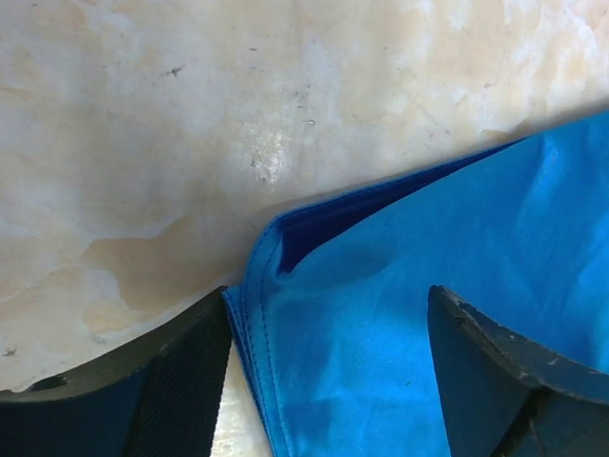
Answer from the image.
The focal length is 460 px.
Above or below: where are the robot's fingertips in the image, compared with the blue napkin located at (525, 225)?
In the image, the robot's fingertips are below the blue napkin located at (525, 225).
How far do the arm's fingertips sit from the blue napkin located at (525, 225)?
About 117 mm from the blue napkin located at (525, 225).
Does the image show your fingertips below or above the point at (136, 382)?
In the image, the fingertips are above the point at (136, 382).
